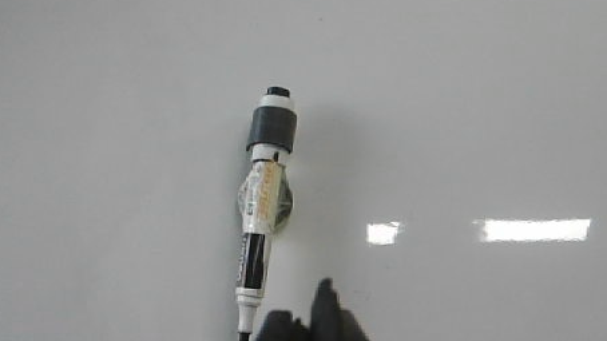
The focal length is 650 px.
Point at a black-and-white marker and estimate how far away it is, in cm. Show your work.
Pixel: (260, 217)
Edges: (261, 298), (271, 87)
Apparent span = sqrt((271 - 261)**2 + (298 - 87)**2) = 211 px
Real span ~ 11.3 cm
Depth = focal length * real span / apparent span = 650 * 11.3 / 211 = 34.8 cm
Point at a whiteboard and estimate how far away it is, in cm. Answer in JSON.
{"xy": [552, 76], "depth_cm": 37.9}
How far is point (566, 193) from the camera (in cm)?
36.9
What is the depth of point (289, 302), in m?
0.362
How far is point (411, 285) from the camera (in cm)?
36.3
